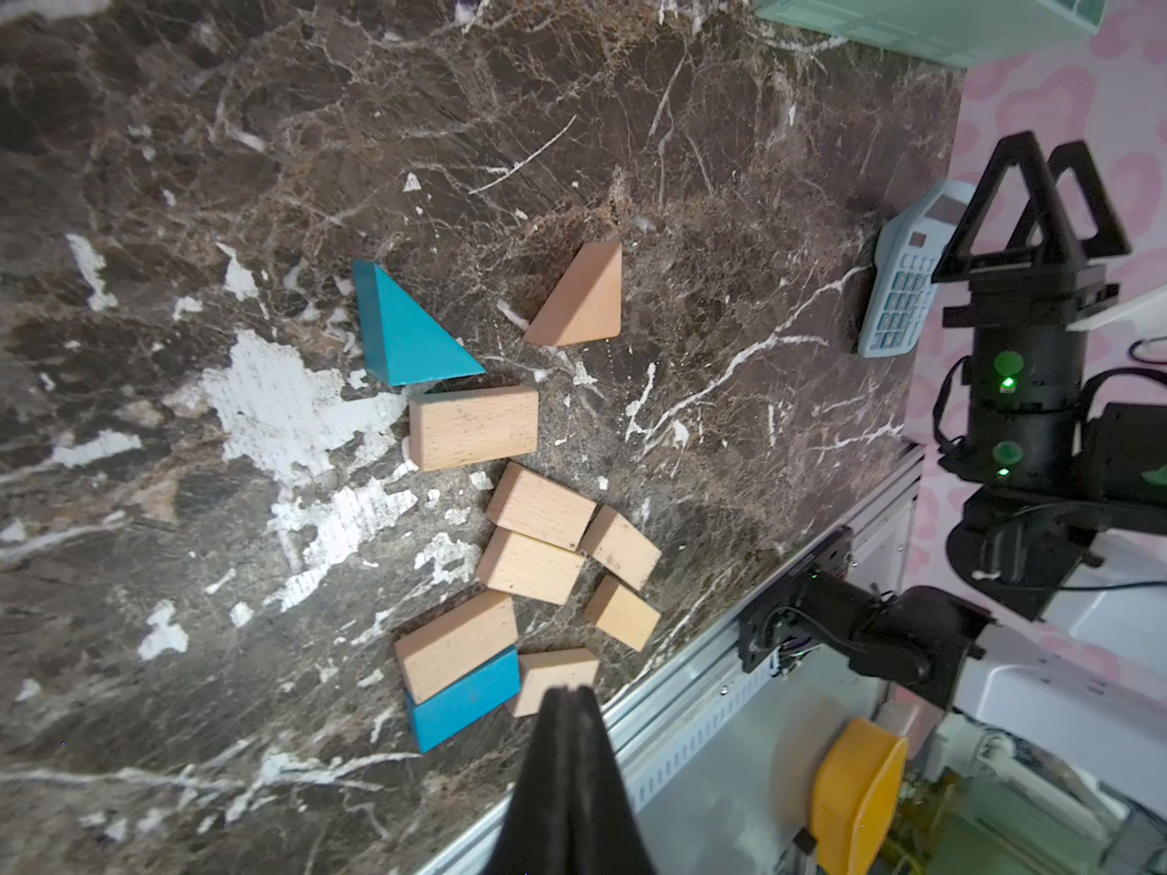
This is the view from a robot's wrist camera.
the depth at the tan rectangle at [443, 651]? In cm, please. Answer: 24.2 centimeters from the camera.
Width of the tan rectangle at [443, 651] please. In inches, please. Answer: The tan rectangle at [443, 651]: about 1.3 inches.
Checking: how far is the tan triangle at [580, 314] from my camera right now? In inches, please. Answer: It's 8.8 inches away.
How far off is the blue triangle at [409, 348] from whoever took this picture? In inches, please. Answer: The camera is 7.1 inches from the blue triangle at [409, 348].
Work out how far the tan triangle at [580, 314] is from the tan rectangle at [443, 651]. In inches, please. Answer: Around 6.6 inches.
